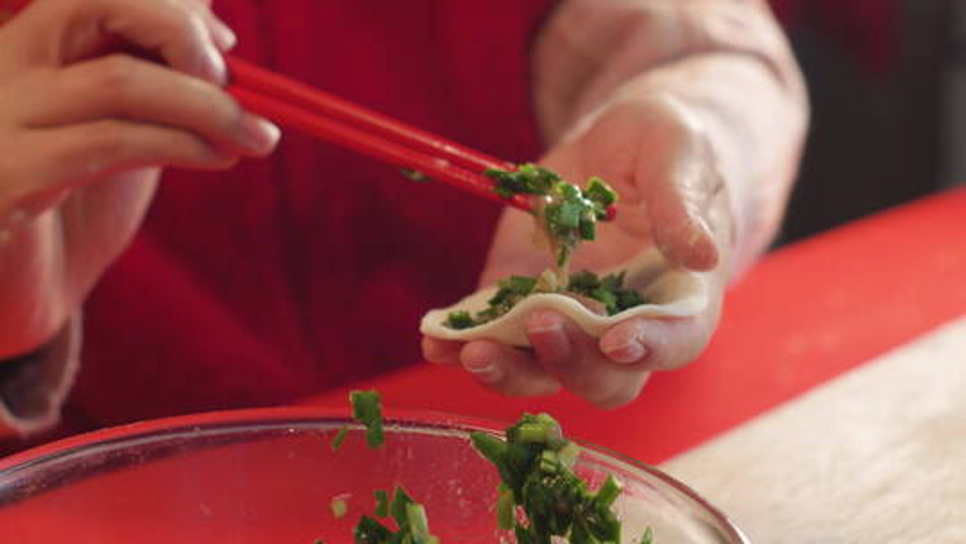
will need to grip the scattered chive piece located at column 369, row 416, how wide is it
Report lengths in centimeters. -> 0.8 centimeters
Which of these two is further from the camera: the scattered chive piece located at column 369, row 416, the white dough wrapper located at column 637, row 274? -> The white dough wrapper
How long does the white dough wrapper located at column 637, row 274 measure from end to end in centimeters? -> 9.3 centimeters
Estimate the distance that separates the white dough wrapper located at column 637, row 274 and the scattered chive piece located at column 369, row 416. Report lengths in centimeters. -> 16.8 centimeters
